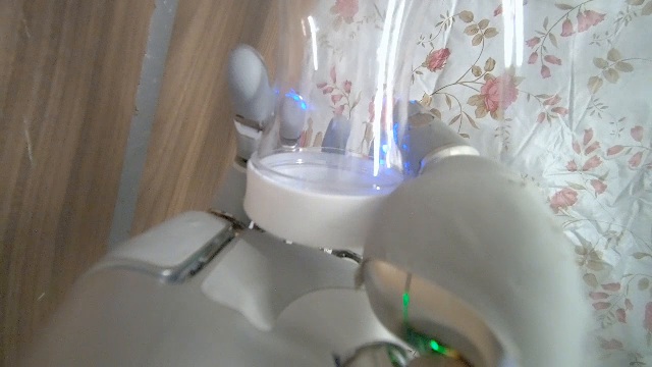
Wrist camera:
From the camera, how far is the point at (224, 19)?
25.5 cm
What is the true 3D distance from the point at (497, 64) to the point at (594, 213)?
28.0 cm
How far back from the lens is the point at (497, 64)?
39.5 cm
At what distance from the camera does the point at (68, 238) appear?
19.2 cm
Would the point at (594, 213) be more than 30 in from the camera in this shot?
no
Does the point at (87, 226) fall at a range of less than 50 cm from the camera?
yes
